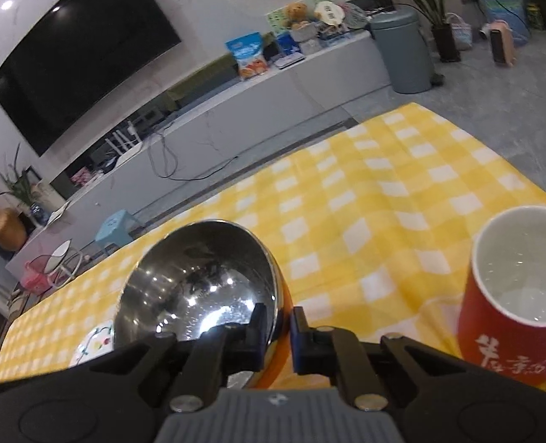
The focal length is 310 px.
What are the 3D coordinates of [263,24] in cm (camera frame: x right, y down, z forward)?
(-5.8, -111.3, 153.0)

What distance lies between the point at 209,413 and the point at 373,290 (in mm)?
237

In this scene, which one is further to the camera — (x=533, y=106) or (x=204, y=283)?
(x=533, y=106)

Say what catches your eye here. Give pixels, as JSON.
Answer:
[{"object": "red mug", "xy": [527, 291]}]

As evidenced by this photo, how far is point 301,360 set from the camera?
9.0 centimetres

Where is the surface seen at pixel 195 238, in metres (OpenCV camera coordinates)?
(-0.051, 0.011, 0.202)

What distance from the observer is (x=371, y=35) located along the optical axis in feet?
4.446

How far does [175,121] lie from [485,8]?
214.4 centimetres

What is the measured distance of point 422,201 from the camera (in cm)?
31.0

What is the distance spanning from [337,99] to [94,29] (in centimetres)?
142.4

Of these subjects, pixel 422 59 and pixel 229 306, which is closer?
pixel 229 306

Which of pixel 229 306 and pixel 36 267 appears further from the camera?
pixel 36 267

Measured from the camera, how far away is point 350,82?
1.522m

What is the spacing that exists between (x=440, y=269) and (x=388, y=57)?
1.448 meters

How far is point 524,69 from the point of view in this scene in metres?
1.096

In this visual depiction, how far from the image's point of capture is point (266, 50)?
1622mm

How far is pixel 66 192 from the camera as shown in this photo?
195.2 cm

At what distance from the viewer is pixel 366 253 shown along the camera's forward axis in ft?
0.957
